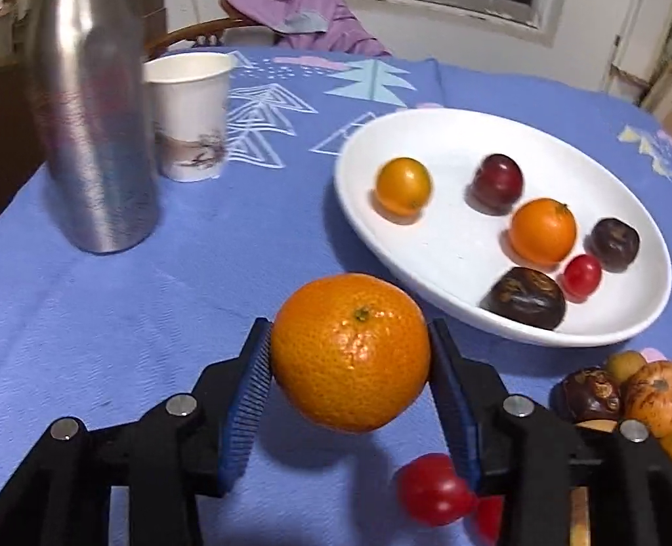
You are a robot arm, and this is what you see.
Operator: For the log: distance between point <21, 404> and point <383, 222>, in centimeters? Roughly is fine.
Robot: approx. 24 cm
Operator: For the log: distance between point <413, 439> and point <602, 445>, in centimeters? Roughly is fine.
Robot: approx. 11 cm
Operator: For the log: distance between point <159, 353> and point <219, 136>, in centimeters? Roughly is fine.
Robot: approx. 16 cm
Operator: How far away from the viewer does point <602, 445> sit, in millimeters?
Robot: approx. 65 mm
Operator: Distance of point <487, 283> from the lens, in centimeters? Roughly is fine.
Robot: approx. 23 cm
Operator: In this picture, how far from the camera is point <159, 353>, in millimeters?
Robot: approx. 185 mm
